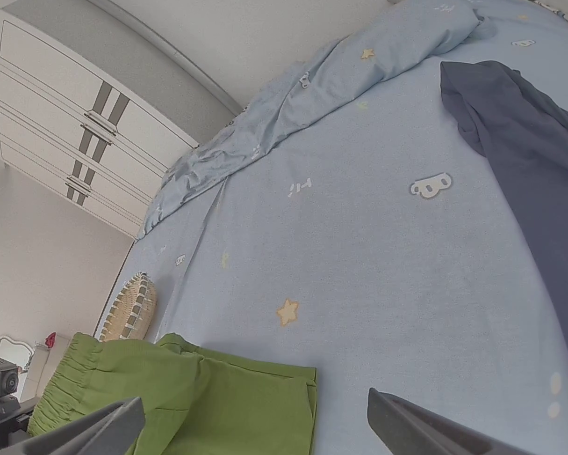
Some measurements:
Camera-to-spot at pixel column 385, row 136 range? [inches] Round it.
~15 inches.
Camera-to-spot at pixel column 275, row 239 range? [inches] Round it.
~16 inches.
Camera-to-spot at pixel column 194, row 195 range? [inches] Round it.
~34 inches.
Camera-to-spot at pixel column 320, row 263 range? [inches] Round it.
~13 inches.
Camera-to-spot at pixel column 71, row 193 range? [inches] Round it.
~71 inches.
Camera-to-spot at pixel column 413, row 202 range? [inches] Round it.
~11 inches.
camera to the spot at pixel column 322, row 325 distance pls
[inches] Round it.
~10 inches.
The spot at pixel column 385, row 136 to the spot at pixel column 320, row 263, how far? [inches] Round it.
~10 inches.
